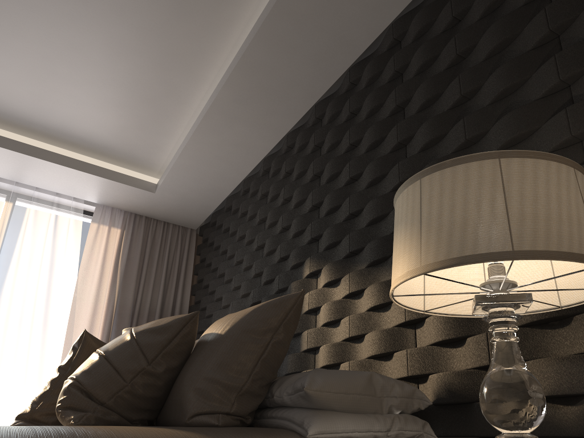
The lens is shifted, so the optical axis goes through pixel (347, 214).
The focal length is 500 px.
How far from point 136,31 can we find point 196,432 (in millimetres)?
2323

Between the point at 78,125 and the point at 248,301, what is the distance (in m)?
1.82

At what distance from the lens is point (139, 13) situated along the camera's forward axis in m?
2.71

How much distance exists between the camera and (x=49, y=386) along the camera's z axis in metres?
2.04

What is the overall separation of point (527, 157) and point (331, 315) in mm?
1612

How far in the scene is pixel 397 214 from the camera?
1106mm

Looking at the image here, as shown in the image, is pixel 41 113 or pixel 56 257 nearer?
pixel 41 113

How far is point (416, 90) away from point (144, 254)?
345cm

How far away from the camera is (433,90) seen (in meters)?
2.09

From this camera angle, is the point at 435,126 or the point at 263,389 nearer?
the point at 263,389

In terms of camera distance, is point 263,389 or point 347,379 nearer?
point 347,379

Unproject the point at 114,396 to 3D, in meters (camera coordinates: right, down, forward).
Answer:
(-0.79, 0.62, 1.69)

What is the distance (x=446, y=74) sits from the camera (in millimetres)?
2071

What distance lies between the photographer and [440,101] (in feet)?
6.82

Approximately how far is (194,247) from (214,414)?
357 cm

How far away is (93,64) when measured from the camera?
3.09 m

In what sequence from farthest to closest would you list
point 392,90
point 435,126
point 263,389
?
point 392,90, point 435,126, point 263,389

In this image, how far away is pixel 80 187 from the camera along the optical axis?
4.22 meters

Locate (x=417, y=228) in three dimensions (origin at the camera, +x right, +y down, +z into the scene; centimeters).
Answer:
(14, 3, 99)

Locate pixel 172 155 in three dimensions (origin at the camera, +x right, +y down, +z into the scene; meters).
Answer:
(-1.43, -0.47, 4.10)

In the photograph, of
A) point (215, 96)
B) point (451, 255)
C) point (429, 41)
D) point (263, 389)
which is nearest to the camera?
point (451, 255)

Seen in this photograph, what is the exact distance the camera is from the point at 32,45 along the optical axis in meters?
2.94

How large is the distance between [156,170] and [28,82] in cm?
124
